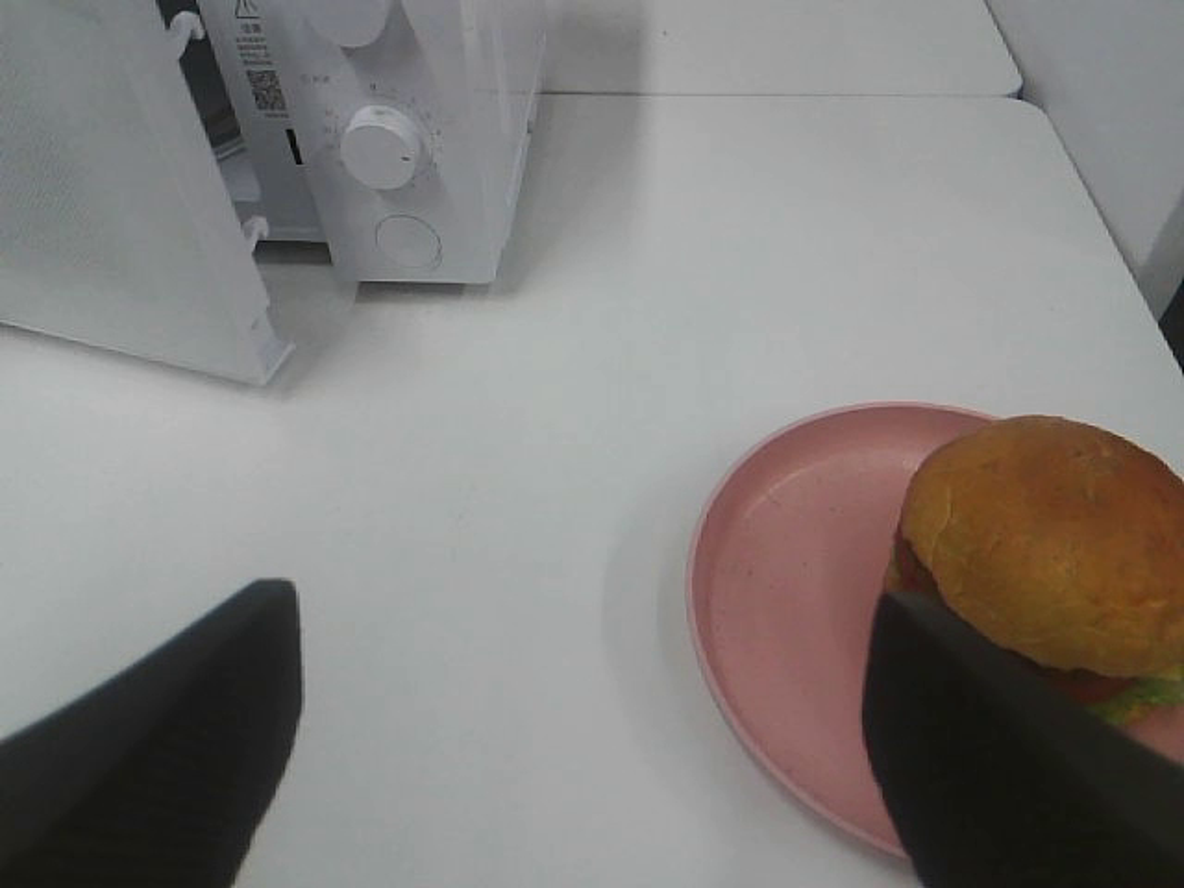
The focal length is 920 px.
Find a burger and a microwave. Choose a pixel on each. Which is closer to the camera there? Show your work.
Burger: pixel (1048, 539), depth ≈ 28.1 cm
Microwave: pixel (400, 132), depth ≈ 44.4 cm
Depths: 28.1 < 44.4
Closer: burger
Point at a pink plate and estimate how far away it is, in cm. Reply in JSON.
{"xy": [794, 554], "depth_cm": 40.0}
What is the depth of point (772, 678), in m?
0.362
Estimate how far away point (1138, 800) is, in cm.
7.3
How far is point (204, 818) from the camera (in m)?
0.091
